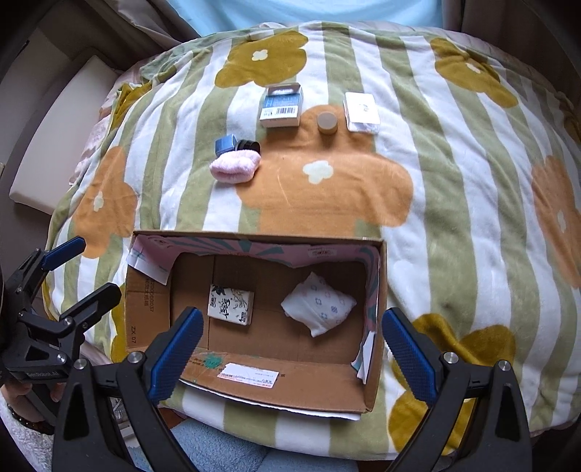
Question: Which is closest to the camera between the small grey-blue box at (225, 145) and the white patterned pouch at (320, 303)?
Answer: the white patterned pouch

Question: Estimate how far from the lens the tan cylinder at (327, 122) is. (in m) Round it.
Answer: 0.31 m

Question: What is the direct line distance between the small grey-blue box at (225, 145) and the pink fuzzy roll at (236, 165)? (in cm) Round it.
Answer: 7 cm

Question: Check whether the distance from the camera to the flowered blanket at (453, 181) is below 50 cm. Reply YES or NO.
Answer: YES

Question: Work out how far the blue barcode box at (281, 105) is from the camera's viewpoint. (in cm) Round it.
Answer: 33 cm

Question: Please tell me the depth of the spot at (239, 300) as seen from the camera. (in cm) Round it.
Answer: 29 cm

